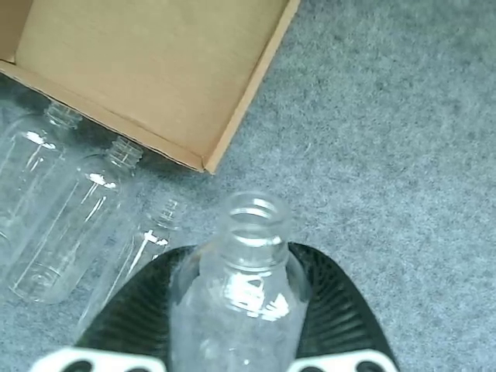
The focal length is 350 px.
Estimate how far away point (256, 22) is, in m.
0.227
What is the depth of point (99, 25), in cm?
22.3
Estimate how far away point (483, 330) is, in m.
0.269
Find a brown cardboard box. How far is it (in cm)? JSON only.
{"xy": [167, 73], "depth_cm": 22.9}
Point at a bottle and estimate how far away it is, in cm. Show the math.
Position in the image: (60, 249)
Edges: (53, 203), (105, 239)
Size in pixels = √((105 − 53)² + (239 − 203)²) = 63 px
Actual size ≈ 4.3 cm
Depth = focal length × actual size / size in pixels = 350 × 4.3 / 63 = 23.9 cm
